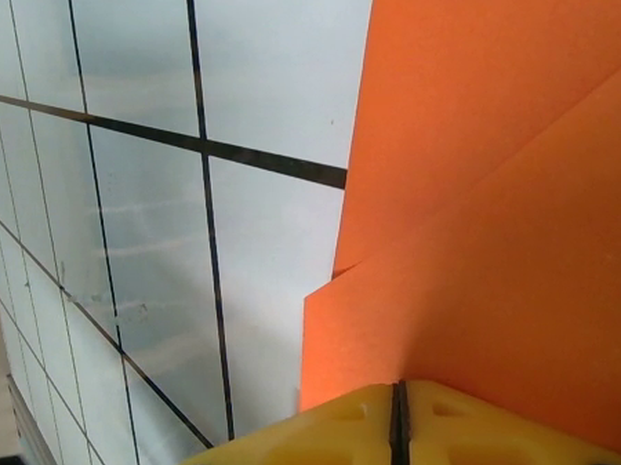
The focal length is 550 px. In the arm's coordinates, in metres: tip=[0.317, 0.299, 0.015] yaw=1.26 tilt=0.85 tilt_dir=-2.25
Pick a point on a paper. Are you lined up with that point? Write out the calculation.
Paper: pixel (570, 218)
Going straight down, the gripper lands at: (418, 402)
Error right in the picture: about 0.030 m
Error up in the picture: about 0.038 m
Picture right, in the arm's axes = (cos(yaw), sin(yaw)) = (cos(1.26), sin(1.26)) = (0.306, 0.952)
Picture up, in the arm's axes = (-sin(yaw), cos(yaw)) = (-0.952, 0.306)
Move = error right * picture right + error up * picture up = 0.030 * (0.306, 0.952) + 0.038 * (-0.952, 0.306) = (-0.027, 0.040) m
Target = tip + move = (0.317, 0.299) + (-0.027, 0.040) = (0.290, 0.339) m
Length of the move = sqrt((-0.027)^2 + 0.040^2) = 0.048 m
Lined up (within 0.02 m)? 0.048 >= 0.02, so no
